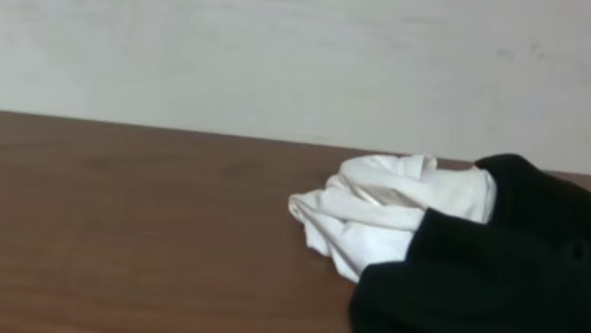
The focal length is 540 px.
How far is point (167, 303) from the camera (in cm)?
36.5
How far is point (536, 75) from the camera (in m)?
0.579
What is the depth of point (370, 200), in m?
0.398
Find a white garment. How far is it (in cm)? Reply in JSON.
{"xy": [360, 215], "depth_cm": 39.8}
